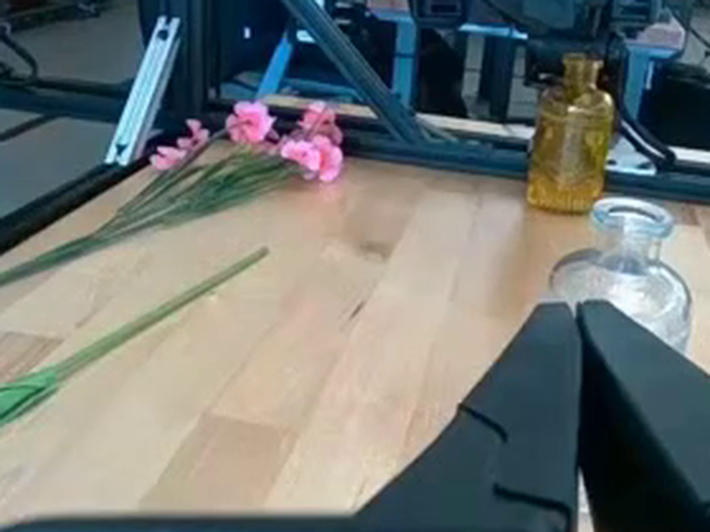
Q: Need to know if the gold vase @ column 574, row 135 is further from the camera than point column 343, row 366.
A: yes
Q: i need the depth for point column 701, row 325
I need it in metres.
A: 0.498 meters
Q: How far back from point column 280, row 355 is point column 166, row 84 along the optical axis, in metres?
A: 0.343 meters
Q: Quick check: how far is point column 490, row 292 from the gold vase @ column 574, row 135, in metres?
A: 0.196 meters
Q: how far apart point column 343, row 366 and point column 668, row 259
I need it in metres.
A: 0.283 meters
